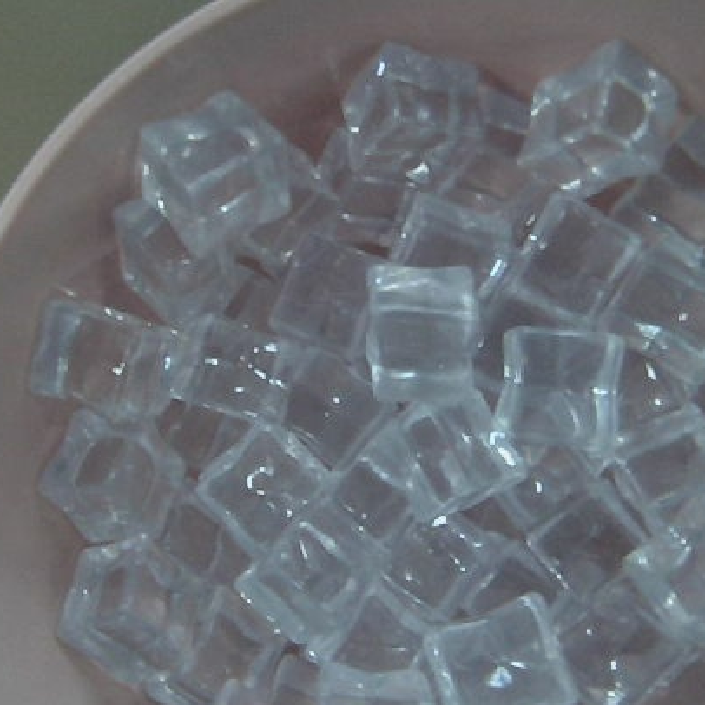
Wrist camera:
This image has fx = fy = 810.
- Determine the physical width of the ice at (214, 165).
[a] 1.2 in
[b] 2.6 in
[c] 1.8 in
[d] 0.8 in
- [a] 1.2 in
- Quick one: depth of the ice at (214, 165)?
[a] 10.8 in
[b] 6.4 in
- [b] 6.4 in
